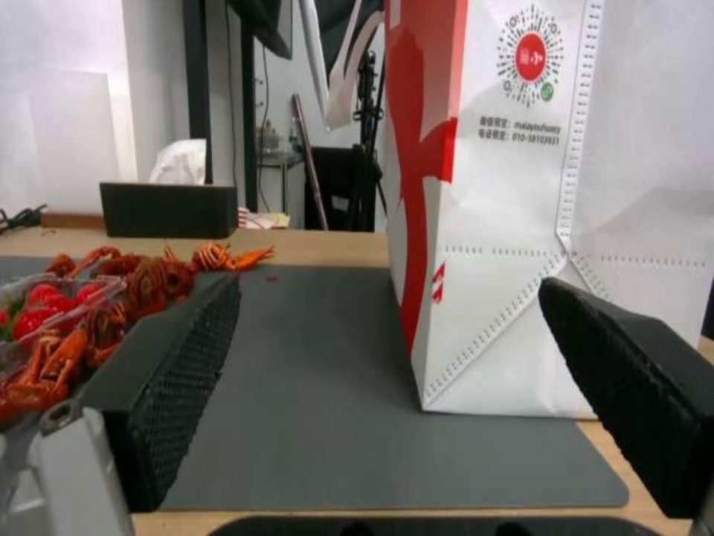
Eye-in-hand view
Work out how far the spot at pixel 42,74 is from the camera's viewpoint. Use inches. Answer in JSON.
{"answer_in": 28.4}
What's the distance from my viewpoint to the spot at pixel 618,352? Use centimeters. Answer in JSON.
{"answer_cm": 8.6}
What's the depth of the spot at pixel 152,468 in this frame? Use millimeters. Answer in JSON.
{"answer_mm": 73}
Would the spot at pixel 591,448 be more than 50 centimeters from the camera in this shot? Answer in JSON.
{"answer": false}
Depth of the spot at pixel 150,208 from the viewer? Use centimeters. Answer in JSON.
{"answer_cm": 68.8}
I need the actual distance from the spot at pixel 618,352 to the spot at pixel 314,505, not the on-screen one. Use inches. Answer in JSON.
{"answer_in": 6.6}
